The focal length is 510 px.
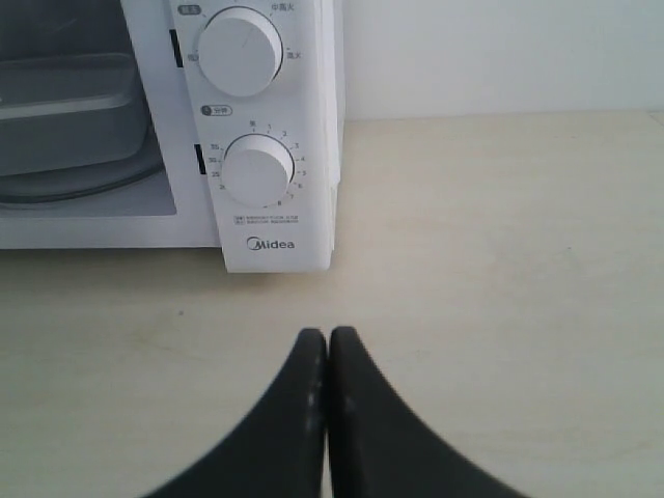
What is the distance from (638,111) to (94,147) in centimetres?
62.1

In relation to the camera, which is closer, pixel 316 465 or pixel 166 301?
pixel 316 465

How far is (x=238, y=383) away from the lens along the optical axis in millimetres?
326

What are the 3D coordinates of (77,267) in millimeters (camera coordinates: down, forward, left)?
(34, 439, 215)

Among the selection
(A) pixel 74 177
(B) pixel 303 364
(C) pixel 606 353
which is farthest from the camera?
(A) pixel 74 177

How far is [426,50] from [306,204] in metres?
0.344

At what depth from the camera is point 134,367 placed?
34.3cm

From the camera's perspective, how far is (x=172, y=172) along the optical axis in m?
0.375

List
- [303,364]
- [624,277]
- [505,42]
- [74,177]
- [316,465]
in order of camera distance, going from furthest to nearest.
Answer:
1. [505,42]
2. [74,177]
3. [624,277]
4. [303,364]
5. [316,465]

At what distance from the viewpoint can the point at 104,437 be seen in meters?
0.301

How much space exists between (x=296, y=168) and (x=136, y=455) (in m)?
0.193

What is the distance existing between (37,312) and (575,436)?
379 millimetres

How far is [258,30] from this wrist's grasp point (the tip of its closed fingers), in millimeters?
208

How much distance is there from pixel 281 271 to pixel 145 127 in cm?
21.1

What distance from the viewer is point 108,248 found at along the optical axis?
45.9cm

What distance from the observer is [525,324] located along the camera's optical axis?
353mm

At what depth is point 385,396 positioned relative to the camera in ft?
0.283

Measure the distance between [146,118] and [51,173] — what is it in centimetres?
9.7

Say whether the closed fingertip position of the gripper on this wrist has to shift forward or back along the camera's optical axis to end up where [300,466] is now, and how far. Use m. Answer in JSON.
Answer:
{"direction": "back", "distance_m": 0.054}

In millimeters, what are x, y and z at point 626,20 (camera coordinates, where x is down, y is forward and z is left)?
(-230, 573, -329)

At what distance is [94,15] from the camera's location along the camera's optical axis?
52.5 cm

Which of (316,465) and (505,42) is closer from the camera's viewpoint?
(316,465)

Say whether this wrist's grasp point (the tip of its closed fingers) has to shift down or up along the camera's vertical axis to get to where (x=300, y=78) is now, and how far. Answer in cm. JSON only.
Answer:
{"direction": "up", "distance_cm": 11.9}

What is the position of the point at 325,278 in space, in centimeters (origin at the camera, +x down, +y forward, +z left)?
(4.1, 40.6, 0.4)

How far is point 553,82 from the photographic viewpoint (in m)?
0.619

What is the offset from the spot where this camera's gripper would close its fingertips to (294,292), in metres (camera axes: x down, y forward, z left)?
(0.018, 0.275, 0.027)

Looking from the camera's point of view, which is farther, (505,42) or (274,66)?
(505,42)
